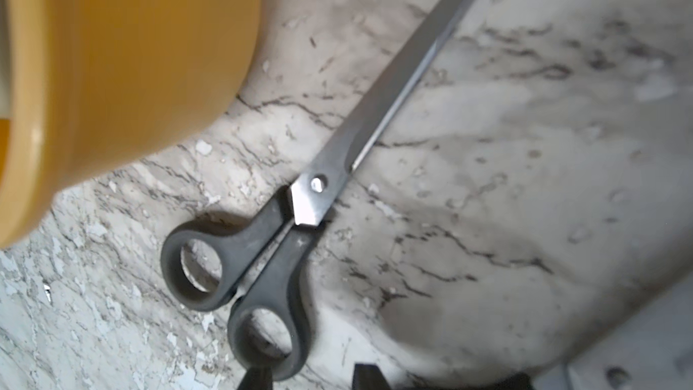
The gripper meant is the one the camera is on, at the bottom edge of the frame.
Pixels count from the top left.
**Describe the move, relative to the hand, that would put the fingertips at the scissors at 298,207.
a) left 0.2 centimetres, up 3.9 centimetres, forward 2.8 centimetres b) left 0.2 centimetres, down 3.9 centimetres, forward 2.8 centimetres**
a)

